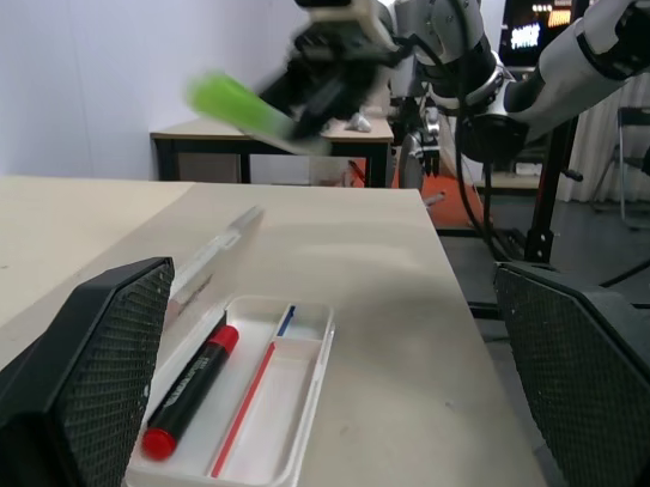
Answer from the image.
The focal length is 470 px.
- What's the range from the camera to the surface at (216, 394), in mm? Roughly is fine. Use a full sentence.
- The depth of the surface at (216, 394) is 279 millimeters.
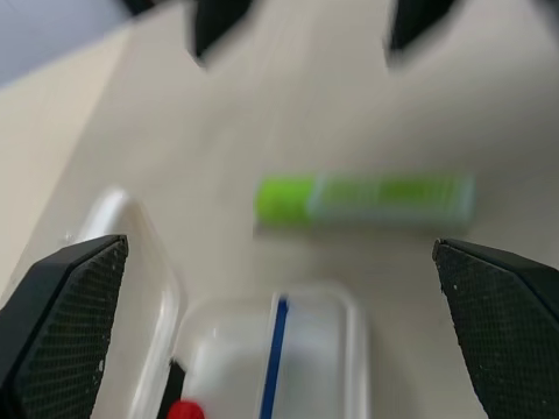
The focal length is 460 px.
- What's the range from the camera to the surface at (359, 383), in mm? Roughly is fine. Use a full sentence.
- The depth of the surface at (359, 383) is 178 millimeters.
